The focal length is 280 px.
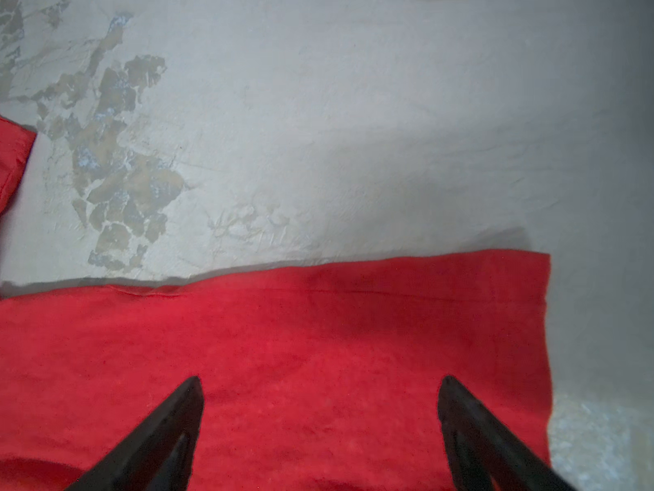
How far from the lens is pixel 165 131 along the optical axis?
0.184 meters

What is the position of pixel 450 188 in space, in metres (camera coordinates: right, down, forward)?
(0.061, -0.027, 0.139)

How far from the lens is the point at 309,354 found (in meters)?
0.148

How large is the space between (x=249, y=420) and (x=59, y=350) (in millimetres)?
150

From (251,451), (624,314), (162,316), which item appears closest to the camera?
(624,314)

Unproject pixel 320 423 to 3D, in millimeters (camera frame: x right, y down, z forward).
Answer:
(-3, 86, 143)

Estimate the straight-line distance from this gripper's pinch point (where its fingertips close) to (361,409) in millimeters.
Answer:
56

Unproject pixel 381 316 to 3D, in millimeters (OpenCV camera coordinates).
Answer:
(27, 34, 141)

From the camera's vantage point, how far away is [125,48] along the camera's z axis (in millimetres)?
199

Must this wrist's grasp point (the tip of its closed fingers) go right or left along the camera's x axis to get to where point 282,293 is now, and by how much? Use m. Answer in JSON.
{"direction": "left", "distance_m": 0.022}

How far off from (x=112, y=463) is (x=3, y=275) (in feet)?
0.843

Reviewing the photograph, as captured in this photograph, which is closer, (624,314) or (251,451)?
(624,314)

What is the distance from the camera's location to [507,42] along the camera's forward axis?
0.138 metres

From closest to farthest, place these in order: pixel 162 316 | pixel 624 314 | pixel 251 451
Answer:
pixel 624 314 < pixel 251 451 < pixel 162 316

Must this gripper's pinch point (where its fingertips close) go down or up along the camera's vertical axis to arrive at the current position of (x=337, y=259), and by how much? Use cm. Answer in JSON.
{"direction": "up", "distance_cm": 4.2}

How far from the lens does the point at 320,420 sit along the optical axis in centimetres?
14.3

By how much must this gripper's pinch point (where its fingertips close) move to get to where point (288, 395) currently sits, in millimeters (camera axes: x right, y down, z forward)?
(-18, 26, 54)

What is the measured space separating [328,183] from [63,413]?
0.225m

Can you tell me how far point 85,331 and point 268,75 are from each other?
20.0cm

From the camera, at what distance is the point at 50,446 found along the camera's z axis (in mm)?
180

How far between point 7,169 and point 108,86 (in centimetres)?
10.8

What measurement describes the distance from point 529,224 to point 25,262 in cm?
33.5

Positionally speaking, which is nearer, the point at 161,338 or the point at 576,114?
the point at 576,114

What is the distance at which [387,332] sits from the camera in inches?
5.50

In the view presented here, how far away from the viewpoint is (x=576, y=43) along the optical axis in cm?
13.1

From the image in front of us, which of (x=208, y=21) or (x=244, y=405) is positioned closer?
(x=244, y=405)

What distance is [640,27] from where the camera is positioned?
0.126 metres
